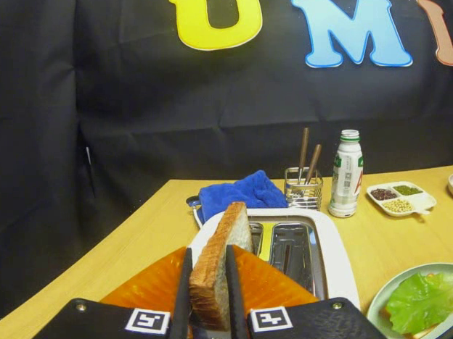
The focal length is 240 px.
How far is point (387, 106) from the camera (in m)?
0.542
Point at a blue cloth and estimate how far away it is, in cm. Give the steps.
Position in the image: (255, 190)
Opposite edges: (200, 202), (277, 187)
Size in the image = √((277 − 200)² + (202 − 187)²) = 78 px
Actual size ≈ 16.3 cm
Depth = focal length × actual size ÷ size in the image = 240 × 16.3 ÷ 78 = 50.2 cm
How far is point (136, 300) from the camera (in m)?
0.078
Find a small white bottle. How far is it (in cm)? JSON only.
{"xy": [348, 158], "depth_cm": 40.4}
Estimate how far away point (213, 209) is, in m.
0.445
